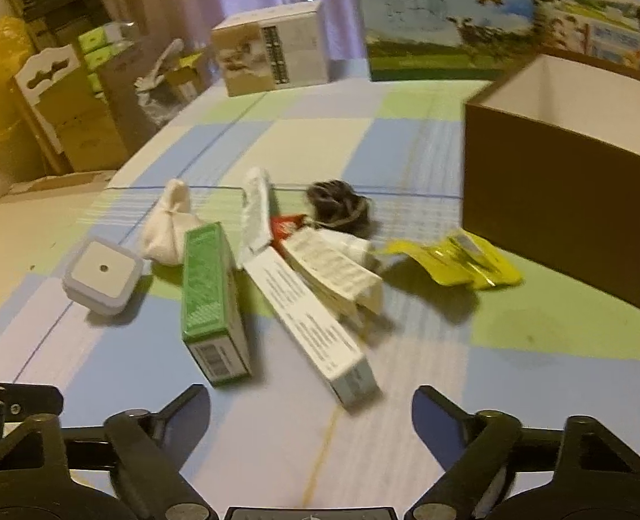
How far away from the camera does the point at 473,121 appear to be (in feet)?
0.933

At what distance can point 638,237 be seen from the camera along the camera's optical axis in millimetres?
235

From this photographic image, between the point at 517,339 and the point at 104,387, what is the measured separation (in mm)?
310

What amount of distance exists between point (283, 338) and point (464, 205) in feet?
0.605

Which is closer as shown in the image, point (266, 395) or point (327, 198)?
point (266, 395)

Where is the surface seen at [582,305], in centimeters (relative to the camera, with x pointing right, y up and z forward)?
(20.0, -3.1, 27.7)

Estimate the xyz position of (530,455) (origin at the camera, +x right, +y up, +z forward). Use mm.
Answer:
(46, -41, 75)

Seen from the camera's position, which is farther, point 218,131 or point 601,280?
point 218,131

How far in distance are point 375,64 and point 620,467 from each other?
67.9cm

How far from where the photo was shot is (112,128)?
115.1 cm

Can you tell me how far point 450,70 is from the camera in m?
0.619

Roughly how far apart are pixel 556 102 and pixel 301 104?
0.374 meters

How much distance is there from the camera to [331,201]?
35.4 centimetres

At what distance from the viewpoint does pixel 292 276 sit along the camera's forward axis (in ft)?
0.948

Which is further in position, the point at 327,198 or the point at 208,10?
the point at 208,10

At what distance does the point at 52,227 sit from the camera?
42.74 inches

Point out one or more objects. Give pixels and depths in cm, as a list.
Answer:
- empty brown box (610,217): 24.5 cm

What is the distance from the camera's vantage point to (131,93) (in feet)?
3.926
